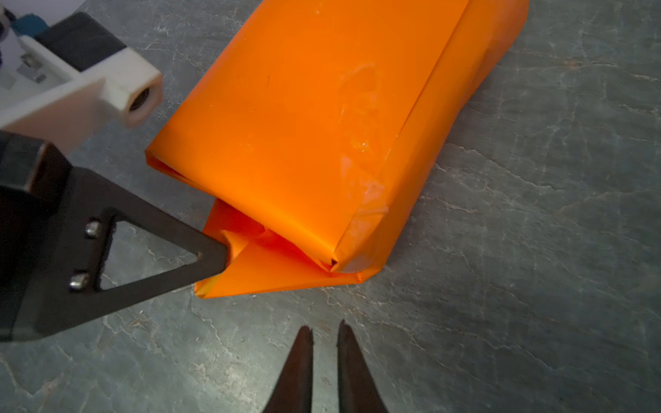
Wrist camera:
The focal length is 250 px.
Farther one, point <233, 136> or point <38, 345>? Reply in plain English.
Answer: I'd go with point <38, 345>.
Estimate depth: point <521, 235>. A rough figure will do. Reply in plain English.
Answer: It's roughly 163 millimeters from the lens.
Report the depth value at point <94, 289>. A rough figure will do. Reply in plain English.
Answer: Looks like 111 millimeters.
